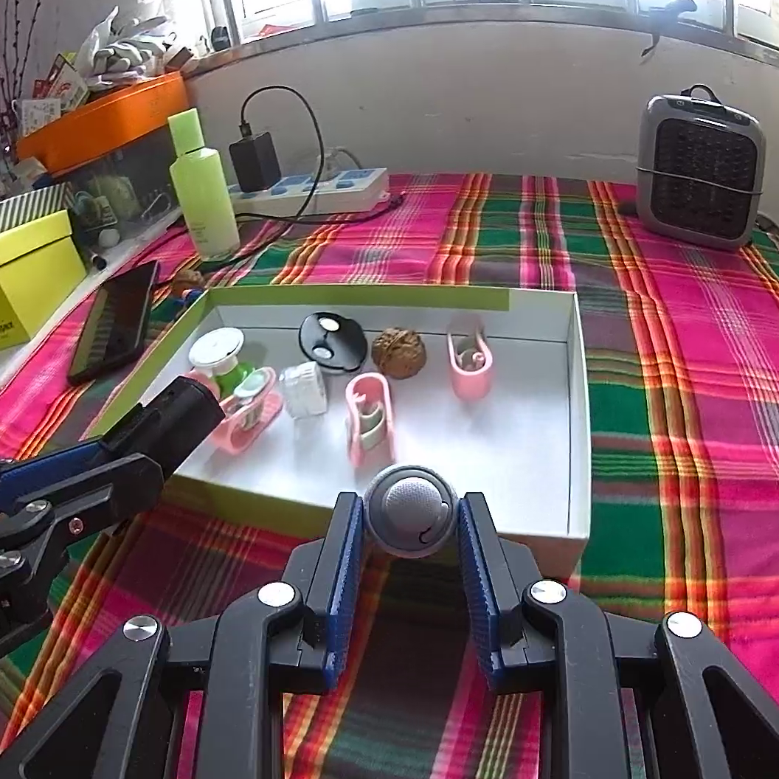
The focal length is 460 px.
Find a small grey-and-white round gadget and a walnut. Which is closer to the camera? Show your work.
Small grey-and-white round gadget: pixel (411, 509), depth ≈ 11.3 cm
Walnut: pixel (400, 352), depth ≈ 23.4 cm
Comparison: 11.3 < 23.4
Answer: small grey-and-white round gadget
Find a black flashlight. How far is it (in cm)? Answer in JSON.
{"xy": [181, 415], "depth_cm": 14.8}
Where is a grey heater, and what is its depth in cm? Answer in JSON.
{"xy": [701, 172], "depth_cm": 28.6}
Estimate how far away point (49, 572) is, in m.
0.081
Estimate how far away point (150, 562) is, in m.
0.183
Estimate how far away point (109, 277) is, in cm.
44.0
